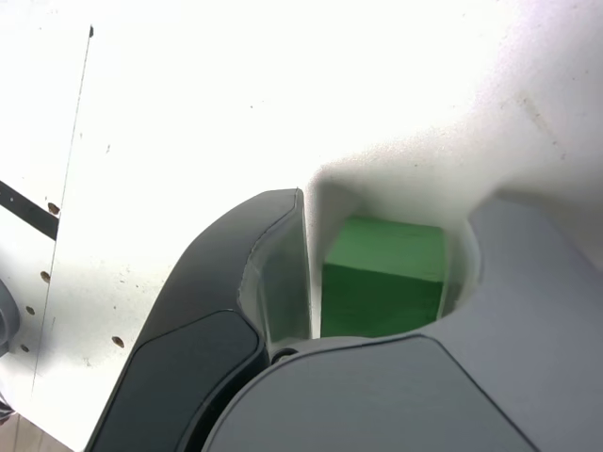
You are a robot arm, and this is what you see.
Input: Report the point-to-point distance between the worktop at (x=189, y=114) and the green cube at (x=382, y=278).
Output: It comes to 4.3 inches.
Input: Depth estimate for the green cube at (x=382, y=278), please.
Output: About 4.6 inches.
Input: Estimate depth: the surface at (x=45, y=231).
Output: Looks like 9.2 inches.
